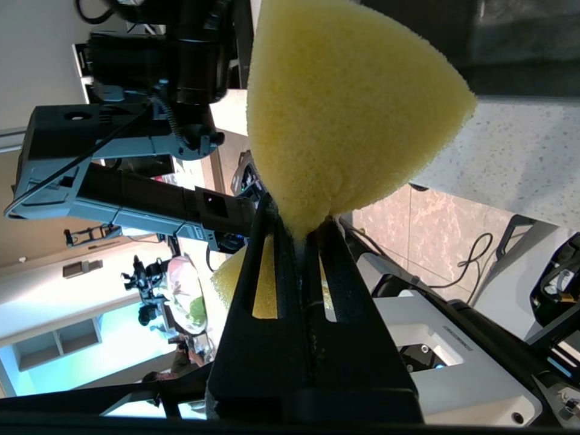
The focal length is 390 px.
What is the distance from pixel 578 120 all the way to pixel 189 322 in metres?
1.797

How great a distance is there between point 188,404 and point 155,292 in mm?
1918

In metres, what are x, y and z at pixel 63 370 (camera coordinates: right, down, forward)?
(-2.501, 1.691, 4.073)

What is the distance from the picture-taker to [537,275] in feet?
3.426

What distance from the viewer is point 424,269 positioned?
5.634 ft

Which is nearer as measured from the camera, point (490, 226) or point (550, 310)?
point (550, 310)

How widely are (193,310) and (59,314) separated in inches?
79.23

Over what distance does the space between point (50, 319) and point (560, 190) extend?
3.636 meters

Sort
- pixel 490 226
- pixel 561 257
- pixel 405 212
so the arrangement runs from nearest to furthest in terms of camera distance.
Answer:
pixel 561 257 → pixel 490 226 → pixel 405 212

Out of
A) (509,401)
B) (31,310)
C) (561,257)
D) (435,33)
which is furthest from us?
(31,310)

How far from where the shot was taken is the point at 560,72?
43.3 centimetres

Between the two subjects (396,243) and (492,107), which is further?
(396,243)

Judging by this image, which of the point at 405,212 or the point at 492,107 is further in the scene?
the point at 405,212

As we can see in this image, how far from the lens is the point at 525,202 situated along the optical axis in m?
0.367

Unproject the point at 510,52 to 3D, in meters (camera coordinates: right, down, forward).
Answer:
(0.292, -0.220, 0.545)

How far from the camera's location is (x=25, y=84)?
1.456m

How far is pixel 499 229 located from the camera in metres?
1.367

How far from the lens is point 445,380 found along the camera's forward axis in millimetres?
397

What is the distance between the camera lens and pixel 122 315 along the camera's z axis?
14.512 ft

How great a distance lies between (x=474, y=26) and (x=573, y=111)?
31.7 centimetres

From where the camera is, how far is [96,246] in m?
3.380

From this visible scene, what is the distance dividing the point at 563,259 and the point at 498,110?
2.627 ft

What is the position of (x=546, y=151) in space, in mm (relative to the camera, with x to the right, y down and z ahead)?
(209, -54, 339)
